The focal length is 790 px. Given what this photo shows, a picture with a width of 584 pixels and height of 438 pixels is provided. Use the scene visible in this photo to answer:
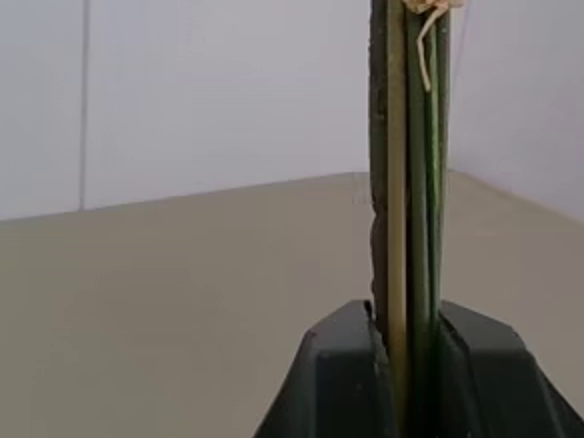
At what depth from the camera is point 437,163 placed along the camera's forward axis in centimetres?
8.5

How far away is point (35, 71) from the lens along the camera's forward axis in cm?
49.9

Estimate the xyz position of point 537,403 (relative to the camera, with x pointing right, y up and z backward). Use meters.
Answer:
(0.022, -0.017, -0.071)

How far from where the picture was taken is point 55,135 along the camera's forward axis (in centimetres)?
52.1

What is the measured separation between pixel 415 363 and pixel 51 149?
47.4cm

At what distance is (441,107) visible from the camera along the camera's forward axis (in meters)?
0.087

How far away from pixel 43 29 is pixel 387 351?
46.1 cm

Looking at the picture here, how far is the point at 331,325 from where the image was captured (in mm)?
83

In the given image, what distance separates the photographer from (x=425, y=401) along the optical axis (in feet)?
0.273

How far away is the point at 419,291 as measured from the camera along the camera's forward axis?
3.30 inches

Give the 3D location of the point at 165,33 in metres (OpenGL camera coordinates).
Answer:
(-0.086, 0.126, -0.552)

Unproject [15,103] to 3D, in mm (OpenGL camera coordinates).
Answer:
(-170, 71, -498)

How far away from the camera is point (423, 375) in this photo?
0.083 meters

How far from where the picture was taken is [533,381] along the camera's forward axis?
73 mm
